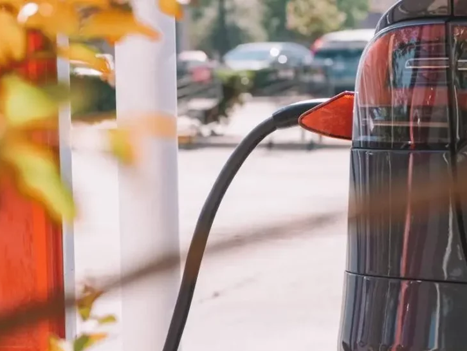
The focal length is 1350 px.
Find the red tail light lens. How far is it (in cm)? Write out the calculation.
Position in the image: (404, 90)
Opposite edges: (392, 149), (417, 26)
Span in pixels = sqrt((417 - 392)^2 + (149 - 26)^2) = 126 px
True span: about 23.6 cm
Distance = focal length * true span / span in pixels = 1350 * 23.6 / 126 = 252.9 cm
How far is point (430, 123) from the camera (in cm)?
251.1
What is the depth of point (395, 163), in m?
2.532
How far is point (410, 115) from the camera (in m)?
2.533
